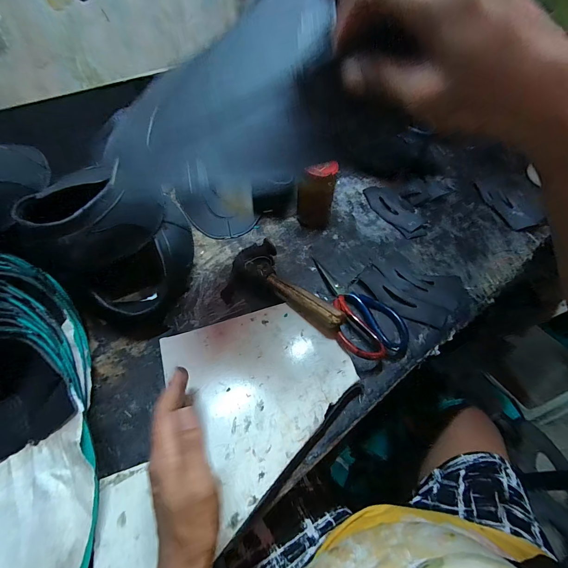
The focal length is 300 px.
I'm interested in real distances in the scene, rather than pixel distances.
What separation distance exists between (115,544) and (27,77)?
651mm

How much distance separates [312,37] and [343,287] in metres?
0.323

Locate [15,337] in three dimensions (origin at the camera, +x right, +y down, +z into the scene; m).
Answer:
(-0.239, 0.048, 0.267)

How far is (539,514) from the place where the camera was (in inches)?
36.06

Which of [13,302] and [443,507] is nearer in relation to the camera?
[13,302]

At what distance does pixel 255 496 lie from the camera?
0.290 meters

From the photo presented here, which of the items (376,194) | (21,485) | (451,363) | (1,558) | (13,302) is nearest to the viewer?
(1,558)

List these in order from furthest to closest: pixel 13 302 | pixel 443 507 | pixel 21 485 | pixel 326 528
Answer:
pixel 443 507
pixel 326 528
pixel 13 302
pixel 21 485

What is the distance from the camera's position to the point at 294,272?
1.569ft

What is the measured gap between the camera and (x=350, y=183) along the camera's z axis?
2.004 ft

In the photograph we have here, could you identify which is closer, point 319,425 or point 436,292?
point 319,425

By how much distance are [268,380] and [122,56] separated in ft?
2.012

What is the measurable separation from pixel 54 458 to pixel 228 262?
31.7cm

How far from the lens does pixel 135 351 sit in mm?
402

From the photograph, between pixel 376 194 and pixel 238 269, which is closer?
pixel 238 269

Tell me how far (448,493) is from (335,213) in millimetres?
478

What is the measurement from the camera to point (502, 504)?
0.418 metres

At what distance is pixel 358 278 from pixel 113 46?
1.894ft

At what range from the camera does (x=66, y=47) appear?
0.480m

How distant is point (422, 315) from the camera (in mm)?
427

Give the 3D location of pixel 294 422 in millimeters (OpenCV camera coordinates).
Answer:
(12, 152, 329)

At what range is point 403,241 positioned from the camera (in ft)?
1.698

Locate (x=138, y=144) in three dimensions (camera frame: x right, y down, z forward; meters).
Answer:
(-0.113, -0.108, 0.233)
